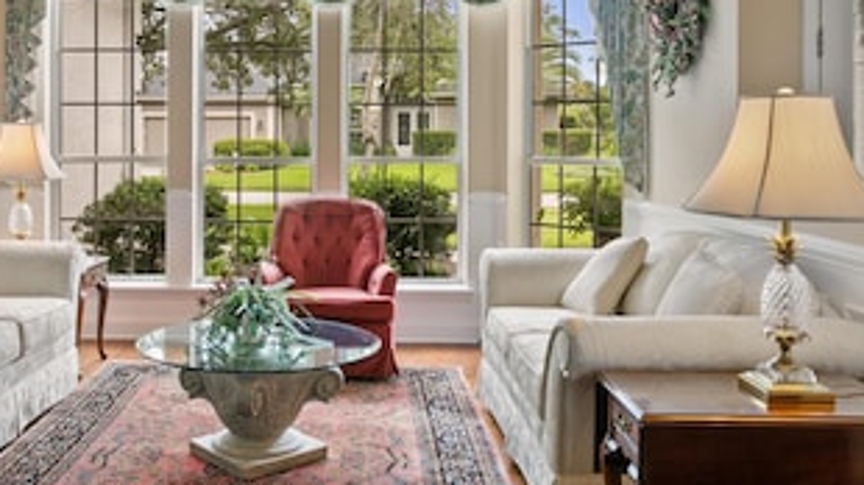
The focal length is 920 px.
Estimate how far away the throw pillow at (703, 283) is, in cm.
330.9
